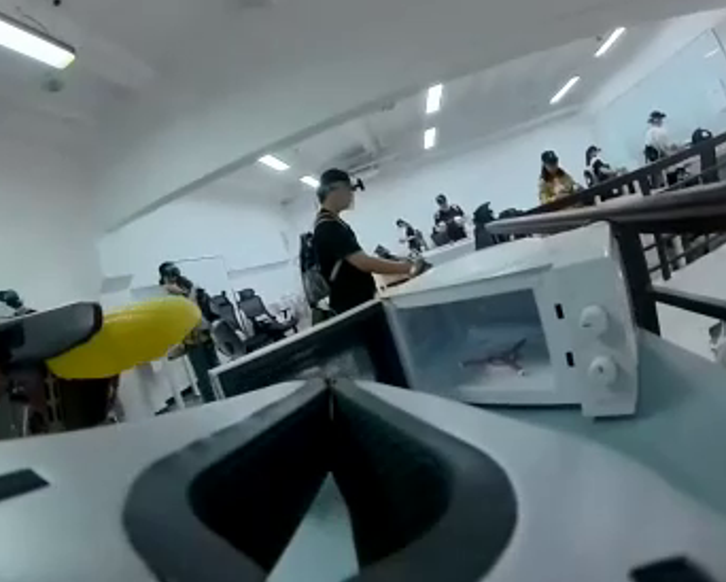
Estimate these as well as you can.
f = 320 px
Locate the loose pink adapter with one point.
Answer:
no loose pink adapter in view
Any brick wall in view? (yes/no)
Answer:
no
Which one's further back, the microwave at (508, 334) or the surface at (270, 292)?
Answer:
the surface at (270, 292)
